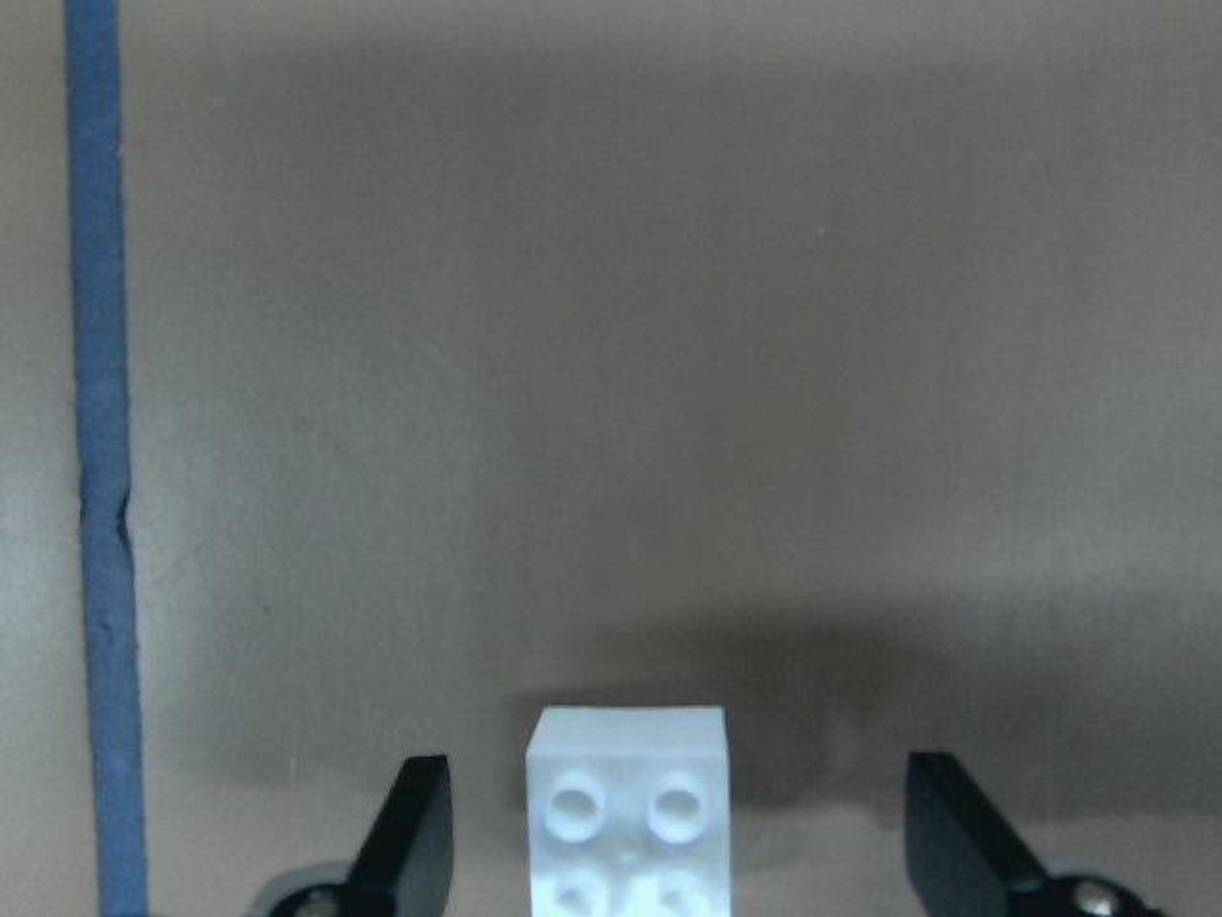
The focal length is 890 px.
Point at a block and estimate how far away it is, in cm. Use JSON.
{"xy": [625, 784], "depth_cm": 14.6}
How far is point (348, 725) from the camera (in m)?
0.166
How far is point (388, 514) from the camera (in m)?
0.162
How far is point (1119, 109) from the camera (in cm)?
14.7
